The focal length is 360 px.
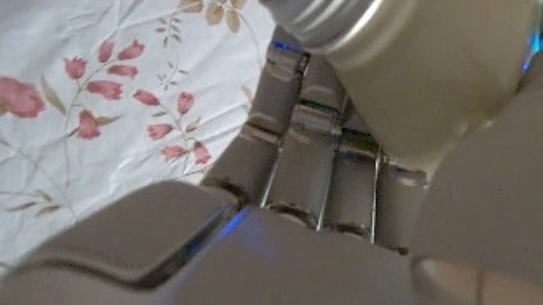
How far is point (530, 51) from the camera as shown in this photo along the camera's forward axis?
80mm

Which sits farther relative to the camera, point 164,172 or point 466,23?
point 164,172

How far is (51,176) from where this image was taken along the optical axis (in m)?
0.389

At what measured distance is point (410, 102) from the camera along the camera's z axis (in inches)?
3.62

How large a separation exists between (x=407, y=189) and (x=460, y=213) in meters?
0.053

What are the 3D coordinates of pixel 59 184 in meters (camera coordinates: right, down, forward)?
(-0.188, 0.027, 0.393)

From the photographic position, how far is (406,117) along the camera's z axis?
0.095m

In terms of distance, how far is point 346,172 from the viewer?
0.112 meters

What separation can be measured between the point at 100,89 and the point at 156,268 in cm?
35.7

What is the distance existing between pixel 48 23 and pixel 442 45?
36.7cm

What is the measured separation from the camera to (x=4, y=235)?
38.7 centimetres

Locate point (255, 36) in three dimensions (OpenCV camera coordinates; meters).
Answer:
(-0.015, -0.123, 0.431)

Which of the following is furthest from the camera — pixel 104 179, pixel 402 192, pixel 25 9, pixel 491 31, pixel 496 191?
pixel 104 179

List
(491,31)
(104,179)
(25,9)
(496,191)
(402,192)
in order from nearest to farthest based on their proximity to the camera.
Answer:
(496,191)
(491,31)
(402,192)
(25,9)
(104,179)

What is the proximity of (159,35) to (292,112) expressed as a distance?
0.319 metres

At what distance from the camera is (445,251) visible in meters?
0.054

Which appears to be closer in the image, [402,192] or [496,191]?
[496,191]

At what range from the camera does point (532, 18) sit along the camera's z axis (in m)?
0.079

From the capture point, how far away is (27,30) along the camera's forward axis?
0.358m

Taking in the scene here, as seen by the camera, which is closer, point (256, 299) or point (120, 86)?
point (256, 299)

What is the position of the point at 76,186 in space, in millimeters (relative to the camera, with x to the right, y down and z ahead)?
(-177, 29, 398)

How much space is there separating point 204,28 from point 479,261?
0.397 m

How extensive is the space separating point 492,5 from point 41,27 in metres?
0.377
